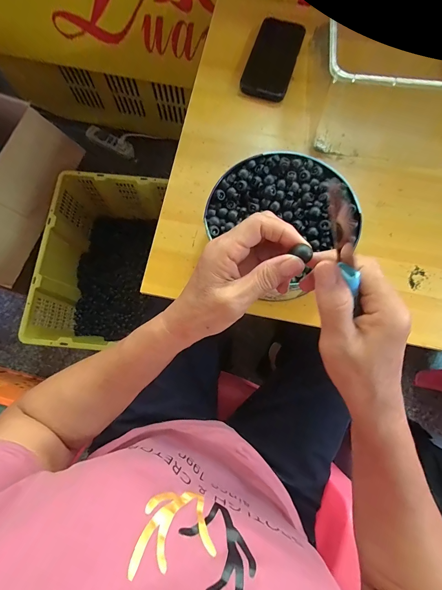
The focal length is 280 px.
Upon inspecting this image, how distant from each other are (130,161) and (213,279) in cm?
101.6

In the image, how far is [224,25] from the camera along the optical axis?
494mm

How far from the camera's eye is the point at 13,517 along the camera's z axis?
0.174m

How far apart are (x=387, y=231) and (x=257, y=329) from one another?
521mm

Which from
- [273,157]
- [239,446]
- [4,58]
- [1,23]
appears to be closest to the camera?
[273,157]

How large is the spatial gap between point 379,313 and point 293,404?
12.64 inches

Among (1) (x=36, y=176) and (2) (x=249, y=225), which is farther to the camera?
(1) (x=36, y=176)

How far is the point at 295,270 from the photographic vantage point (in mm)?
216

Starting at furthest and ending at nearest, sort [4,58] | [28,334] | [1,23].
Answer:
[1,23], [4,58], [28,334]

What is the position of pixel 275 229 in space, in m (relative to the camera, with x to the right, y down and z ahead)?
(0.042, -0.050, 0.214)

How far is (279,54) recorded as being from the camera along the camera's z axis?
483 mm

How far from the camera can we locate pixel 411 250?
1.374 ft

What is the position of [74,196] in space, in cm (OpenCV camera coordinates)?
(-42.5, -28.6, 80.0)

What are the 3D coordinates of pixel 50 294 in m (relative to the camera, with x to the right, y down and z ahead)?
(-0.459, -0.001, 0.746)

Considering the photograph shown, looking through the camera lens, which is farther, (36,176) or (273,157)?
(36,176)

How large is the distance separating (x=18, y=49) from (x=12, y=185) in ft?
3.273

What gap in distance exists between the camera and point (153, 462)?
23.8 centimetres

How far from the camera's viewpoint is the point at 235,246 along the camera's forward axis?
21.6cm

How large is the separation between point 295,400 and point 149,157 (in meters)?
0.985

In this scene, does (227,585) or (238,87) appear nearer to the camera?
(227,585)

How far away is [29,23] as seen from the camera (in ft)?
3.779

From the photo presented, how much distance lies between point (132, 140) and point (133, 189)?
355 mm

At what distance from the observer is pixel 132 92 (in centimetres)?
87.7
